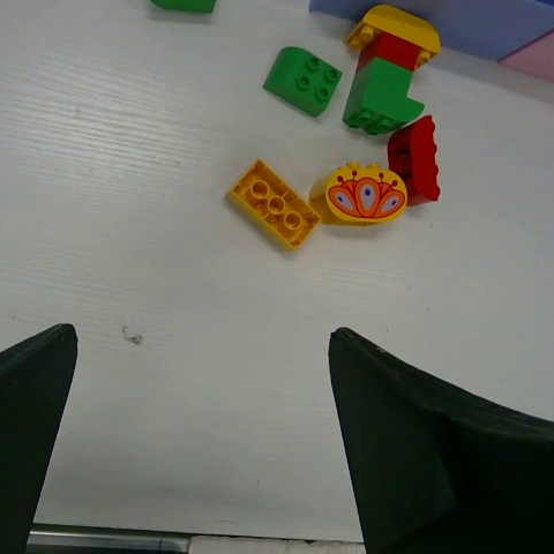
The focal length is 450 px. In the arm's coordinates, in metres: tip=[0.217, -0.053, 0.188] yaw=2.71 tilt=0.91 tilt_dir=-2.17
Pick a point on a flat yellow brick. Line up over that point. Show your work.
Flat yellow brick: at (275, 202)
Spot straight below the gripper: (158, 310)
Gap right in the image ≈ 0.081 m
Gap up in the image ≈ 0.077 m
Image right, in the arm's axes = (cos(yaw), sin(yaw)) = (cos(2.71), sin(2.71)) = (-0.908, 0.418)
Image up, in the arm's axes = (-sin(yaw), cos(yaw)) = (-0.418, -0.908)
Move = gap right · image right + gap up · image up = 0.081 · (-0.908, 0.418) + 0.077 · (-0.418, -0.908) = (-0.106, -0.036) m
Target = tip + move = (0.217, -0.053) + (-0.106, -0.036) = (0.111, -0.089) m
Distance to move = √((-0.106)² + (-0.036)²) = 0.112 m
Lined up to begin with (within 0.02 m)? 0.112 ≥ 0.02, so no
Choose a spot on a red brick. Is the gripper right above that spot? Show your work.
Red brick: at (414, 162)
Spot straight below the gripper: (158, 310)
Gap right in the image ≈ 0.180 m
Gap up in the image ≈ 0.106 m
Image right, in the arm's axes = (cos(yaw), sin(yaw)) = (cos(2.71), sin(2.71)) = (-0.908, 0.418)
Image up, in the arm's axes = (-sin(yaw), cos(yaw)) = (-0.418, -0.908)
Move = gap right · image right + gap up · image up = 0.180 · (-0.908, 0.418) + 0.106 · (-0.418, -0.908) = (-0.208, -0.021) m
Target = tip + move = (0.217, -0.053) + (-0.208, -0.021) = (0.009, -0.074) m
Distance to move = √((-0.208)² + (-0.021)²) = 0.209 m
Lined up (within 0.02 m)? 0.209 ≥ 0.02, so no
